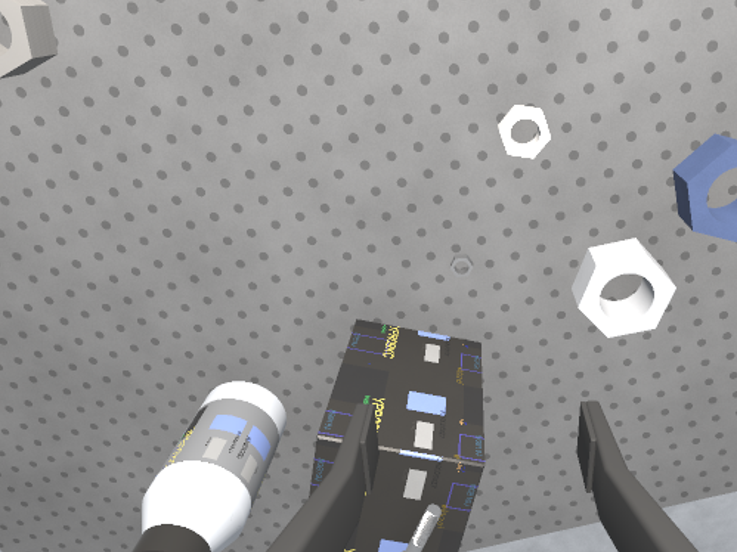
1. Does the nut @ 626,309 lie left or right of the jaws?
Right.
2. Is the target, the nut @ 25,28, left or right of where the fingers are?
Left.
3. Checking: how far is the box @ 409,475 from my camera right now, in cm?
23.2 cm.
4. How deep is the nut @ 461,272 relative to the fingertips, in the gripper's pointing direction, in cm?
12.1 cm.
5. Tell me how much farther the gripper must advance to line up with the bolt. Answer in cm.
2.8 cm.
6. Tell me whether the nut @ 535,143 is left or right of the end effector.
Right.
